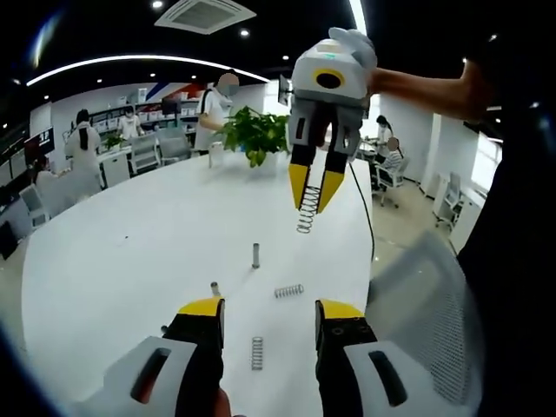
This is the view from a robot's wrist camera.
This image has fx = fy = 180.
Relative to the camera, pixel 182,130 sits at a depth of 84 inches.
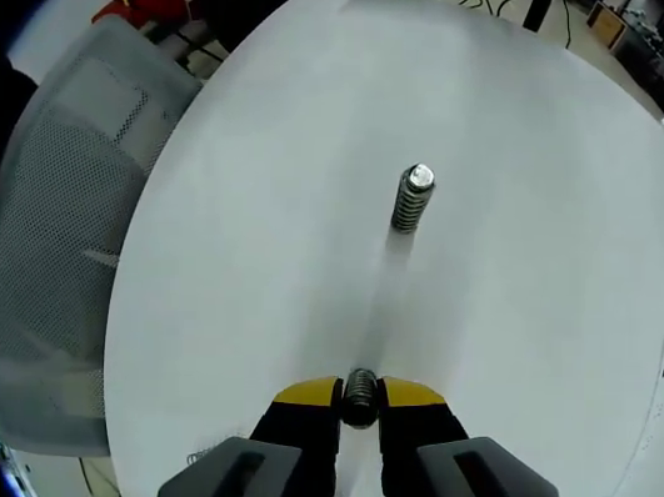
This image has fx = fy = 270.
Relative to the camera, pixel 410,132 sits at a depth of 7 inches.
